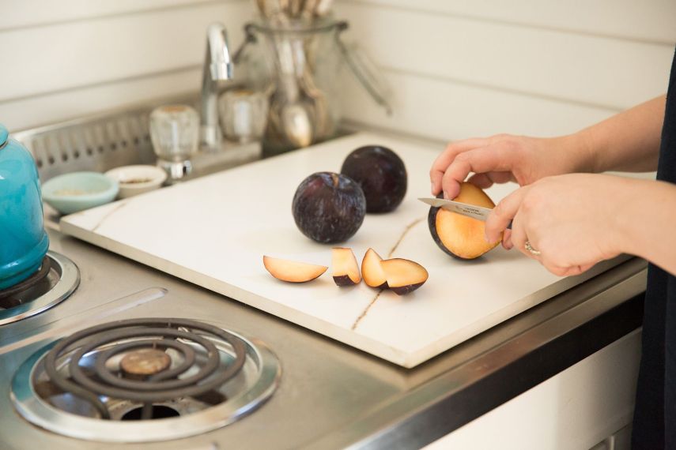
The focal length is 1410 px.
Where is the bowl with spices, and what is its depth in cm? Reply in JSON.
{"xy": [78, 191], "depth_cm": 151.9}
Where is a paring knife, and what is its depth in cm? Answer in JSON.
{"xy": [461, 208], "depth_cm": 132.1}
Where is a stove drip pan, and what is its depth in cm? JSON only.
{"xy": [144, 380], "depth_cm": 115.0}
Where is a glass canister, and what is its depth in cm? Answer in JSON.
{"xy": [303, 78], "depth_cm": 171.1}
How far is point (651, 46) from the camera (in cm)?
149.8
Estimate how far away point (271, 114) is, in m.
1.733
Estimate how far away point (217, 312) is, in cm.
126.8
